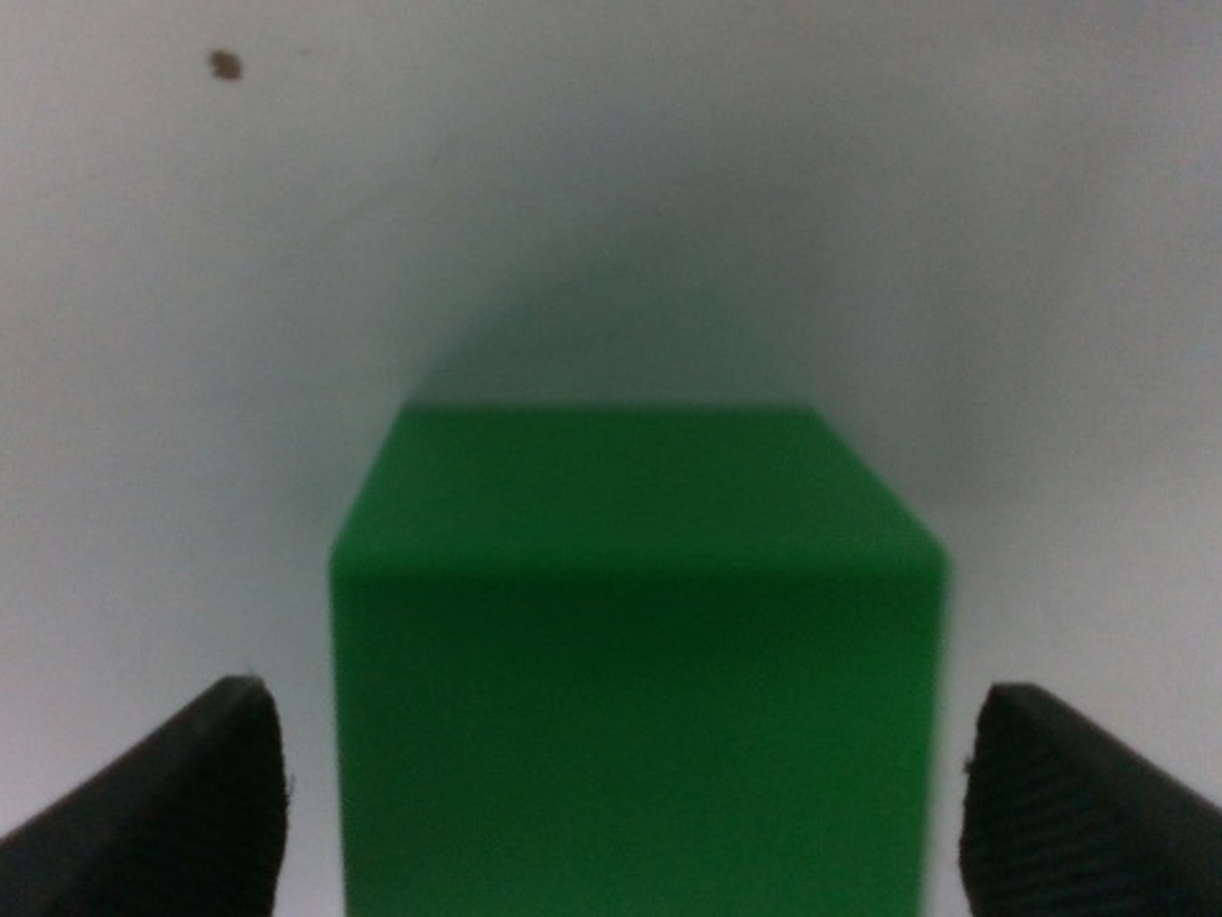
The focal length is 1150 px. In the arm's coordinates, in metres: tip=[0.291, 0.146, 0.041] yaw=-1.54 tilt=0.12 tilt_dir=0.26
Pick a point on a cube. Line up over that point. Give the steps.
Cube: at (637, 668)
Where the gripper would land: (630, 763)
Gap right in the image: about 0.000 m
Gap up in the image: about 0.015 m
Image right, in the arm's axes = (cos(yaw), sin(yaw)) = (cos(-1.54), sin(-1.54)) = (0.031, -1.000)
Image up, in the arm's axes = (-sin(yaw), cos(yaw)) = (1.000, 0.031)
Move = gap right * image right + gap up * image up = 0.000 * (0.031, -1.000) + 0.015 * (1.000, 0.031) = (0.015, 0.000) m
Goal = tip + move = (0.291, 0.146) + (0.015, 0.000) = (0.306, 0.146) m
Distance to move = sqrt(0.015^2 + 0.000^2) = 0.015 m
Lined up before moving (within 0.02 m)? 0.015 < 0.02, so yes
